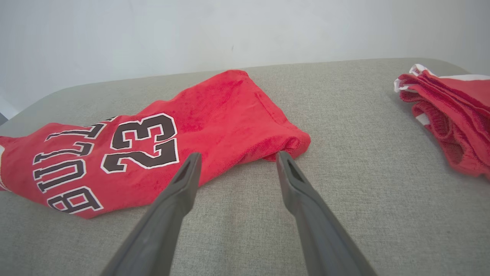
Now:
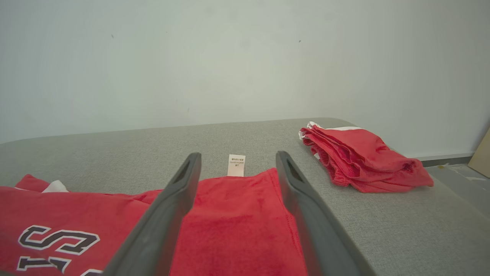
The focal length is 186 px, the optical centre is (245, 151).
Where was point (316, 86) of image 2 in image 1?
[412, 10]
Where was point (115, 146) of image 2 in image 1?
[153, 95]
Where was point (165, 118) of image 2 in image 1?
[207, 60]
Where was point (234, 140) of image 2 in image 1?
[293, 90]
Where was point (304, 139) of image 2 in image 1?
[403, 92]
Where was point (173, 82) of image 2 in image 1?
[215, 11]
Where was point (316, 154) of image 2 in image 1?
[421, 116]
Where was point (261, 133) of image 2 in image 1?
[331, 80]
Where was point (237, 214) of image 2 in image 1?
hidden
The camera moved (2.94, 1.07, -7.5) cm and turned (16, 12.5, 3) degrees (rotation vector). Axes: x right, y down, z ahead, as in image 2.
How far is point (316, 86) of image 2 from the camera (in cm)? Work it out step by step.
Match in image 1: (412, 10)
Lens distortion: too large to triangulate
Depth: about 63.6 cm
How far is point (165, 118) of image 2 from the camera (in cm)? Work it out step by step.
Match in image 1: (207, 60)
Lens distortion: small
Corrected for the turn = (207, 60) rotated by (-16, -12.5, -3) degrees = (164, 117)
Shift in x = 164 - 165 = -1 px, too small to triangulate
Depth: about 65.8 cm
